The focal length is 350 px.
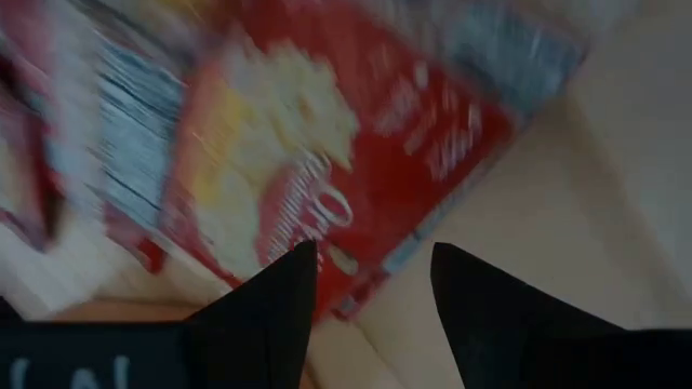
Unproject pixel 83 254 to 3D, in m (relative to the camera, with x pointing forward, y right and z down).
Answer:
(0.257, -0.197, 0.042)

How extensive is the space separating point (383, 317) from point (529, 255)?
0.249ft

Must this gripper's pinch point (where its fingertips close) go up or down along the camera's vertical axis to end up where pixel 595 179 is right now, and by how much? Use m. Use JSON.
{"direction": "up", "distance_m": 0.025}

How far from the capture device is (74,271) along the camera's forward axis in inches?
10.70

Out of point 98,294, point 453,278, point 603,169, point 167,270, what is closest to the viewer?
point 453,278

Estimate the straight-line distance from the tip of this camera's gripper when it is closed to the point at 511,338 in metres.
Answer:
0.050

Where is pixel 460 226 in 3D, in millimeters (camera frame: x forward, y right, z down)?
(138, 44, 11)

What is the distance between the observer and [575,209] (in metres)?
0.119

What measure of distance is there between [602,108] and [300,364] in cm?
11.4

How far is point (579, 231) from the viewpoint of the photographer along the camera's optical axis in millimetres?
122

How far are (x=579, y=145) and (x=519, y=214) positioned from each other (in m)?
0.030

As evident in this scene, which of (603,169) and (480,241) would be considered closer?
(603,169)

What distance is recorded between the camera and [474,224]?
0.135 meters

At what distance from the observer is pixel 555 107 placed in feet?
0.360

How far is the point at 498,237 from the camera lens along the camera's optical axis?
0.439 feet

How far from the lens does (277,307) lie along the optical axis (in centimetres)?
6.5

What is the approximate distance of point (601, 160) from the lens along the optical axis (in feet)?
0.363

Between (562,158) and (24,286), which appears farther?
(24,286)

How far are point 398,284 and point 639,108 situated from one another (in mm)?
109

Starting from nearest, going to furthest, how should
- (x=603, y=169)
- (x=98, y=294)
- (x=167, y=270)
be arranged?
(x=603, y=169)
(x=167, y=270)
(x=98, y=294)

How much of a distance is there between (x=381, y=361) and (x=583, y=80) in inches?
6.19

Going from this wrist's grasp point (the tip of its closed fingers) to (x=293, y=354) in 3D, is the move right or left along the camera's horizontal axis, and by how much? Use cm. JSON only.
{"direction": "left", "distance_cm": 2.2}

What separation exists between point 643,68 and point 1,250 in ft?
1.493

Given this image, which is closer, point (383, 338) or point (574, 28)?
point (574, 28)

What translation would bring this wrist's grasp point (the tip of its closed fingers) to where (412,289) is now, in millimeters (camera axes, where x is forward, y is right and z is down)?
(50, 19, 22)

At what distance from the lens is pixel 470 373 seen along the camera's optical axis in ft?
0.264

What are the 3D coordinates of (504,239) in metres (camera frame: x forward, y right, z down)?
(0.133, 0.060, 0.016)
